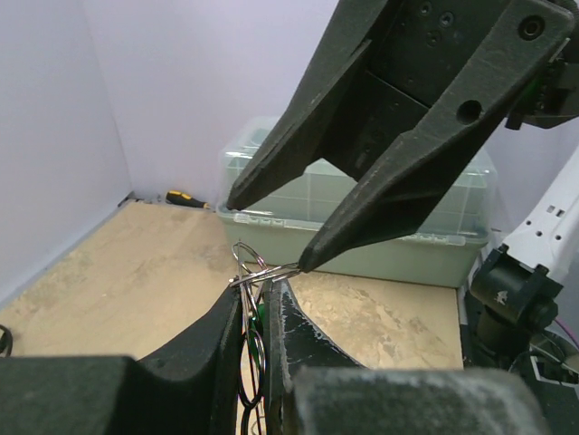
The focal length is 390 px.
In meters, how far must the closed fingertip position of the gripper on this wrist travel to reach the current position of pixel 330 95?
0.078

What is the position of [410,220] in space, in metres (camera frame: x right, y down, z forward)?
(0.051, 0.001, 0.166)

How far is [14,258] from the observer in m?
0.671

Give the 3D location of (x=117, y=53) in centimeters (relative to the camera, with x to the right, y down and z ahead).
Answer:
(-35.4, -33.7, 78.7)

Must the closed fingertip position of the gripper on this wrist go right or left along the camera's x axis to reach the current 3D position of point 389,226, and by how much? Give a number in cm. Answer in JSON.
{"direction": "right", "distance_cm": 5.1}

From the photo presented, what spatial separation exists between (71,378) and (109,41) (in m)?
0.904

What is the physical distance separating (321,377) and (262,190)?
12.3 cm

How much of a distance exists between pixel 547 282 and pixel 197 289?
0.494 metres

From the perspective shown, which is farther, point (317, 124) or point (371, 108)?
point (371, 108)

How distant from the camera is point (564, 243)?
1.386 feet

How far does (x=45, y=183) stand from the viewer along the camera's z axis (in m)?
0.717

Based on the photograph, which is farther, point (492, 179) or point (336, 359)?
point (492, 179)

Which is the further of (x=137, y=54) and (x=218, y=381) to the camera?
(x=137, y=54)

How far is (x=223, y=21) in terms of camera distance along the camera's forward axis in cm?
69.8

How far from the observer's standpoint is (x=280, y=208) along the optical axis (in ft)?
2.075

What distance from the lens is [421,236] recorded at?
22.61 inches

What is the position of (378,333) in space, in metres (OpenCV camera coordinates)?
(0.129, 0.167, 0.564)

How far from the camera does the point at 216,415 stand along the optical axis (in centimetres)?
7.9

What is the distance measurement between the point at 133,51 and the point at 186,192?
32.2cm

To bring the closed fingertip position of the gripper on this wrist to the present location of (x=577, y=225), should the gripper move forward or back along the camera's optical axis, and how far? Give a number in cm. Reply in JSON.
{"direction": "forward", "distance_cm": 27.2}

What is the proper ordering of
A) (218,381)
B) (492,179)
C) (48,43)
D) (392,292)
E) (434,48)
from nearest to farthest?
(218,381), (434,48), (492,179), (392,292), (48,43)

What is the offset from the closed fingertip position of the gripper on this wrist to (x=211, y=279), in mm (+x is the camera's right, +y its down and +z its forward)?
(-125, 82, 522)

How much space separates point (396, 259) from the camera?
0.618 metres

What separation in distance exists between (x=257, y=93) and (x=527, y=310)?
570mm

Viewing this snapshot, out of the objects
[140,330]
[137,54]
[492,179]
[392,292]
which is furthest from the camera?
[137,54]

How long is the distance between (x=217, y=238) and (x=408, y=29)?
65.4 cm

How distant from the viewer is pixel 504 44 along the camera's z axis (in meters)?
0.133
